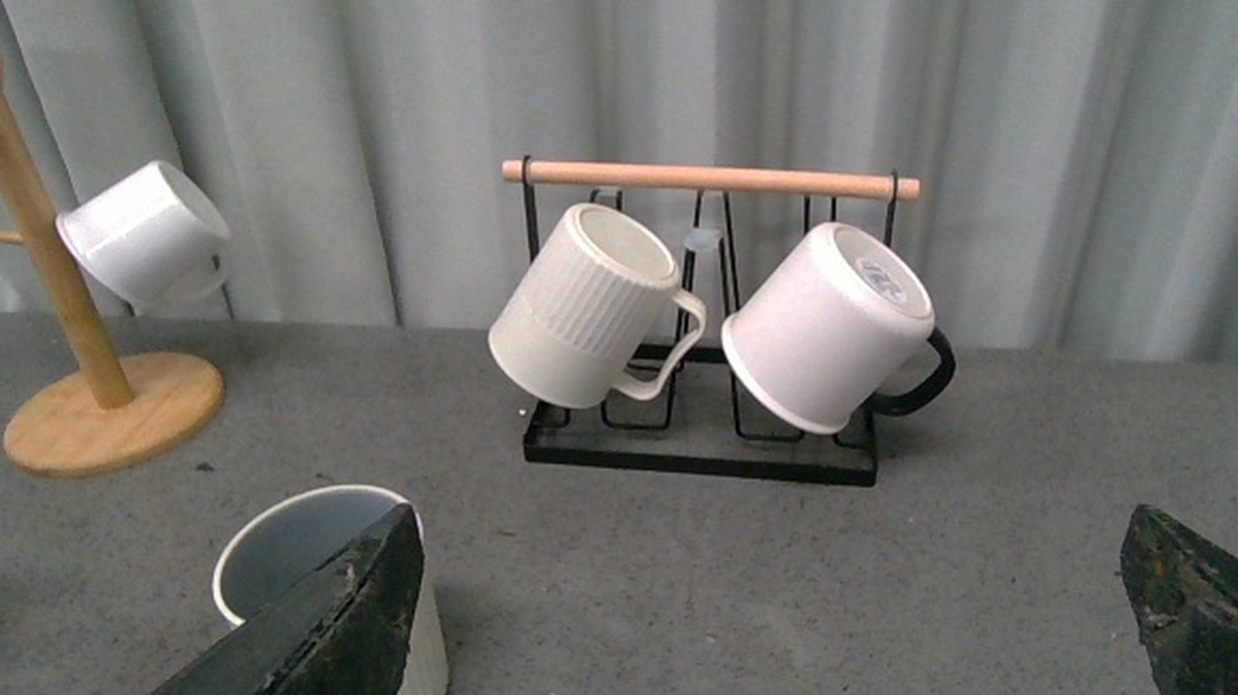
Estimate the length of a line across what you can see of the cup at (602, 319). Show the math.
True size: about 11.5 cm
Edges: (550, 401), (656, 237)
Size in the image = sqrt((656 - 550)^2 + (401 - 237)^2) = 195 px
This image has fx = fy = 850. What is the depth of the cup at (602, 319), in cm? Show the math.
Depth = focal length * true size / size in the image = 850 * 11.5 / 195 = 50.1 cm
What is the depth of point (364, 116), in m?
0.632
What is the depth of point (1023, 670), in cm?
41.6
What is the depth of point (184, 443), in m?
0.570
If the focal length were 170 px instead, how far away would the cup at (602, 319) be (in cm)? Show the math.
Depth = focal length * true size / size in the image = 170 * 11.5 / 195 = 10.0 cm
